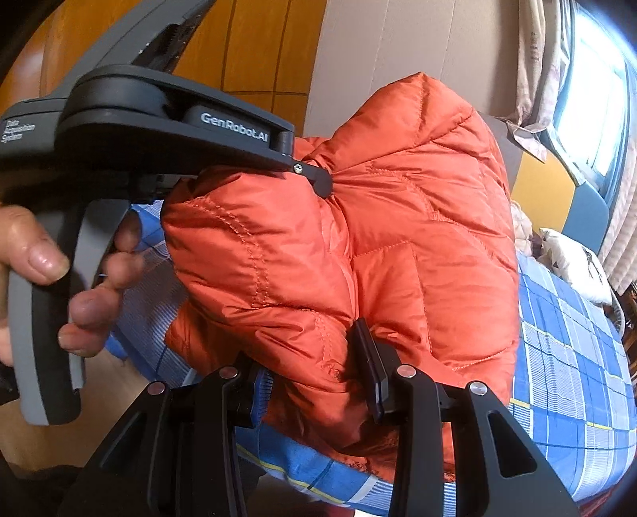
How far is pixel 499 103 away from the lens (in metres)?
0.978

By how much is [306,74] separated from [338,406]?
5.690 ft

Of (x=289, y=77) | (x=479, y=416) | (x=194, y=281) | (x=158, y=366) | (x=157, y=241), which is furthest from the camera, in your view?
(x=289, y=77)

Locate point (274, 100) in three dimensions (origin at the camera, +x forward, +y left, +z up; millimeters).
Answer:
(1176, 261, 986)

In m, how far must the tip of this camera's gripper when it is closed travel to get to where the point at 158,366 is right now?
0.187

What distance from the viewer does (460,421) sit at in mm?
63

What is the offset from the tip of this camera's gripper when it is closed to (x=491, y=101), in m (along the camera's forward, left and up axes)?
(0.878, -1.106, 1.116)

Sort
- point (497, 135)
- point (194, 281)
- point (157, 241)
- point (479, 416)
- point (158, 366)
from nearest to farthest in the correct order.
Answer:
point (479, 416) < point (194, 281) < point (158, 366) < point (157, 241) < point (497, 135)

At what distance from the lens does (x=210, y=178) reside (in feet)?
0.274

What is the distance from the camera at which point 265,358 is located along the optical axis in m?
0.091

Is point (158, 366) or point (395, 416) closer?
point (395, 416)

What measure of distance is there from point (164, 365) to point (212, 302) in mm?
171

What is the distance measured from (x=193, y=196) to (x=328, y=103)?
170.2 cm

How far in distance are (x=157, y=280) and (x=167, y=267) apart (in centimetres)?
2.6

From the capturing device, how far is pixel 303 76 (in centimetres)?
121.6

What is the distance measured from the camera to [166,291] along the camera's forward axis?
0.811ft

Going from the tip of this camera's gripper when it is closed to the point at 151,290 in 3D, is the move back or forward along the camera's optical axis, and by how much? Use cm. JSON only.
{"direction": "forward", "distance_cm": 11.4}

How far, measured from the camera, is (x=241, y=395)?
75 millimetres

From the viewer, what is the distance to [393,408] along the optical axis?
0.070 metres

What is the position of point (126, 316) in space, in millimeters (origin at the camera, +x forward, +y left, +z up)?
(216, 222, -55)

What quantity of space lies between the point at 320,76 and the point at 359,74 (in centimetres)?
27.5

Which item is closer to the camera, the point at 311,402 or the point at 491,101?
the point at 311,402

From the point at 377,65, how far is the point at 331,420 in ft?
5.706

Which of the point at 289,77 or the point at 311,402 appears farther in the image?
the point at 289,77

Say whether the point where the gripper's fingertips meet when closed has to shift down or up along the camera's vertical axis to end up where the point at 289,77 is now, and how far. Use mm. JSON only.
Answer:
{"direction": "up", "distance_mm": 1186}

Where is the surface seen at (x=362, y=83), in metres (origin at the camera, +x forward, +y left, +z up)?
(1.227, -0.280, 1.188)

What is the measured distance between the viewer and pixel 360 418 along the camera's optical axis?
8.7 centimetres
